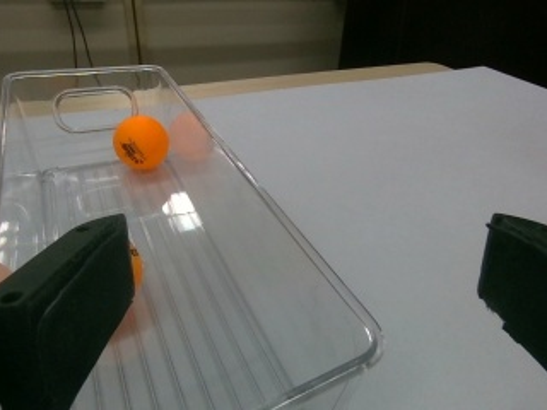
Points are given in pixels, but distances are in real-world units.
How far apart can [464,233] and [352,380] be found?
20.2 cm

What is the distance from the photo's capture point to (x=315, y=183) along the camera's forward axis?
11.80 inches

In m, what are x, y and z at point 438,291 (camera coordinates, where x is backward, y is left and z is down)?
(-0.219, -0.097, 0.051)

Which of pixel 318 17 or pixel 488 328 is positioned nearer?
pixel 488 328

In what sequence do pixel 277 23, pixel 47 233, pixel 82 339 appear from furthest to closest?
pixel 277 23
pixel 47 233
pixel 82 339

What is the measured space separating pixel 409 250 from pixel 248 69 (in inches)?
60.28

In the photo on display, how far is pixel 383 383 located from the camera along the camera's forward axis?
0.170 meters

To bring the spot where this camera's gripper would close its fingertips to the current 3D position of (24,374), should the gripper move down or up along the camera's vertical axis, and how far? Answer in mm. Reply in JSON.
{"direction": "down", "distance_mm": 19}

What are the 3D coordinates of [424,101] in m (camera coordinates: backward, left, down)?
(-0.476, -0.193, -0.132)

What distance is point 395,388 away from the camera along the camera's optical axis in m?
0.168

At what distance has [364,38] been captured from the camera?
1433mm

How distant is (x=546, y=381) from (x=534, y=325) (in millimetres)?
144

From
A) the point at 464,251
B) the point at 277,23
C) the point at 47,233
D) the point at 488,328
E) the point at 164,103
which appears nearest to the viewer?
the point at 488,328

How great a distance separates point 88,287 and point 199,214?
187mm

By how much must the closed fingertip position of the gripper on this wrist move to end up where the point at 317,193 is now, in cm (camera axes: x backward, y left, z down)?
(-17.4, -2.6, -1.6)

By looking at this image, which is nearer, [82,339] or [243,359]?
[82,339]

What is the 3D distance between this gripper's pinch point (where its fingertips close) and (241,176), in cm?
6.2

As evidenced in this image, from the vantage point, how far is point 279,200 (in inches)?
10.90

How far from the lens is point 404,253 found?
242 mm

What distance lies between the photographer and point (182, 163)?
304 millimetres

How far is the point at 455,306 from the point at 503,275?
146mm

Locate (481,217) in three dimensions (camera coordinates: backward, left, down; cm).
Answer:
(-28.4, -15.8, 1.0)

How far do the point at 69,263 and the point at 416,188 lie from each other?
0.287 metres

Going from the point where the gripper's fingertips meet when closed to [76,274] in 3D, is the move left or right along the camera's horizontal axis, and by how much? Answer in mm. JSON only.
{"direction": "left", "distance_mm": 44}

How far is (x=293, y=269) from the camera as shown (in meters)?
0.148

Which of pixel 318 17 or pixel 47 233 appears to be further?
pixel 318 17

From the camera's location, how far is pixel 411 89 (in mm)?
507
